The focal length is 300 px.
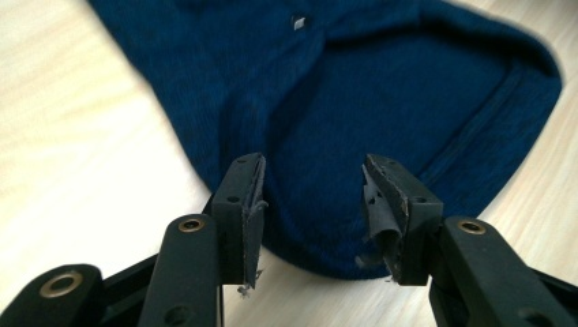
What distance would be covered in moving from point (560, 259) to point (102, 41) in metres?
0.285

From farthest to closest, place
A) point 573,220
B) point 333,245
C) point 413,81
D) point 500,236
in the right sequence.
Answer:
point 413,81 > point 573,220 > point 333,245 > point 500,236

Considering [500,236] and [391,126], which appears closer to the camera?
[500,236]

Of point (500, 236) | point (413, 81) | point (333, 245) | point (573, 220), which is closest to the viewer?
point (500, 236)

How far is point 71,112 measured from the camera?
161 mm

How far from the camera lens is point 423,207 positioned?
7.3 cm

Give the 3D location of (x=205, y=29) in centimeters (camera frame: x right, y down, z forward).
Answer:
(-5.5, -8.9, 19.5)

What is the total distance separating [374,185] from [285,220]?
51mm

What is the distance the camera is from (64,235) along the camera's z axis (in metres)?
0.132

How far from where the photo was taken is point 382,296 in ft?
0.453

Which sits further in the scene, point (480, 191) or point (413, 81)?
point (413, 81)

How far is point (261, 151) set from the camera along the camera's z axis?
0.500ft

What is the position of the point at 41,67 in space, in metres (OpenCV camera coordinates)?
(-0.143, -0.056, 0.170)

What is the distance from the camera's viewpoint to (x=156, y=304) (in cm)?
4.8

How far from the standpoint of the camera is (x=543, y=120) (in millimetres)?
187

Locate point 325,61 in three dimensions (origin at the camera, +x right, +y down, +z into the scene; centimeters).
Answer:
(2.5, -6.8, 19.8)

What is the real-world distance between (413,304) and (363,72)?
0.463 feet

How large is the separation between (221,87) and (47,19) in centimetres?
12.4

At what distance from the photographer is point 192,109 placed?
166 mm

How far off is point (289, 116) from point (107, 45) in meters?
0.126

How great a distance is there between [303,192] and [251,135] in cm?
4.0

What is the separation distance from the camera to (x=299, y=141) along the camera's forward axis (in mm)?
166

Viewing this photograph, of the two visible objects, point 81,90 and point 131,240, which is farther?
point 81,90
